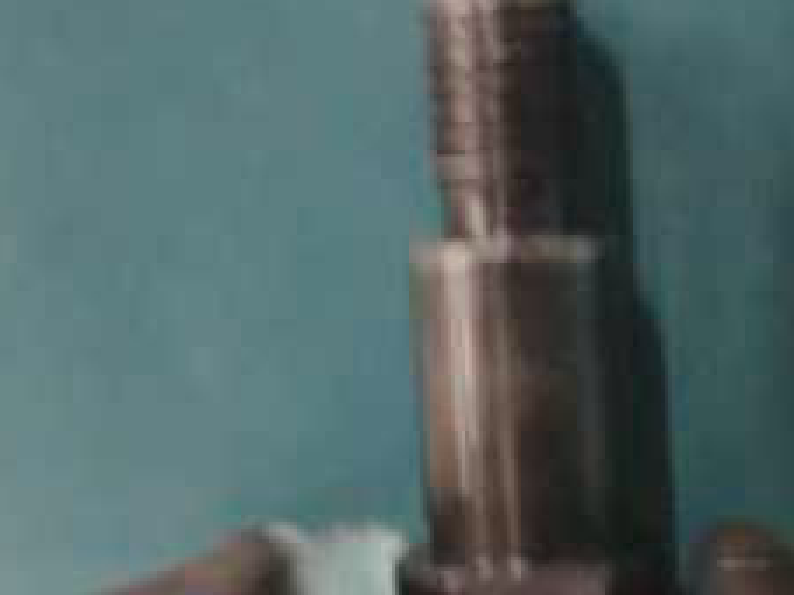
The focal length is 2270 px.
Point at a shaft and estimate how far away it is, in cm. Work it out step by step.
Location: (515, 435)
Opposite edges: (421, 441), (666, 441)
Apparent span = 666 - 421 = 245 px
Actual span ≈ 1.8 cm
Depth = focal length · actual span / apparent span = 2270 · 1.8 / 245 = 16.7 cm
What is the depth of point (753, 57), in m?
0.162
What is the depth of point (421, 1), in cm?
16.0
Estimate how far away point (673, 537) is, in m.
0.170
